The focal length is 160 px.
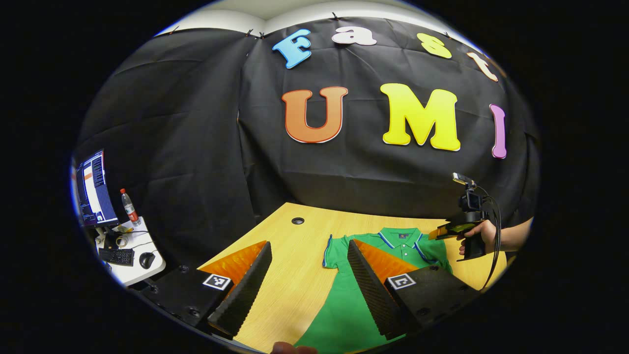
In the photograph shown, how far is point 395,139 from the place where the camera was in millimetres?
527

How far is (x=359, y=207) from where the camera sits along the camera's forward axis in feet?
2.176

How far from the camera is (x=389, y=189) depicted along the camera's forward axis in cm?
58.8

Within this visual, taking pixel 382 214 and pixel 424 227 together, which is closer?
pixel 424 227

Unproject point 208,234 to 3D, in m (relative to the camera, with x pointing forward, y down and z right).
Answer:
(0.614, 0.315, -0.527)

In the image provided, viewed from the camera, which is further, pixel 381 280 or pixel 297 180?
pixel 297 180

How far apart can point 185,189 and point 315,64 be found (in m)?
0.883

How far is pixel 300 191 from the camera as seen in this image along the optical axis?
29.56 inches

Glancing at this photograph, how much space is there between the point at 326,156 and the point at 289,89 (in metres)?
0.426

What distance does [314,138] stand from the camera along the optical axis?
0.662 meters

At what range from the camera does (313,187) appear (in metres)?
0.716

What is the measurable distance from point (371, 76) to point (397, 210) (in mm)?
665

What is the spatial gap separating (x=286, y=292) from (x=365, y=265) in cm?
30.3

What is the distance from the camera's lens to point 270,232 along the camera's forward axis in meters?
0.520

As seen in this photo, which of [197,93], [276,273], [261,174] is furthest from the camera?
[261,174]

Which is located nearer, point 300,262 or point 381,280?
point 381,280

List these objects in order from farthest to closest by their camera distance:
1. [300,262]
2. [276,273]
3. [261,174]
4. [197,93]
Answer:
1. [261,174]
2. [197,93]
3. [300,262]
4. [276,273]

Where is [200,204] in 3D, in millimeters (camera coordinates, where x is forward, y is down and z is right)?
(578, 135, -519)

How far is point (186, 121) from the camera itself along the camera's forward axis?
46.2cm

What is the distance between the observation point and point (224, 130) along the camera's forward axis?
0.632m

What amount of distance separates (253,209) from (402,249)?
2.576 ft

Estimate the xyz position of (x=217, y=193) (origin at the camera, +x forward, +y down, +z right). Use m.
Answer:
(0.649, 0.079, -0.458)

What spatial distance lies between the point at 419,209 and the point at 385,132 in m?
0.399
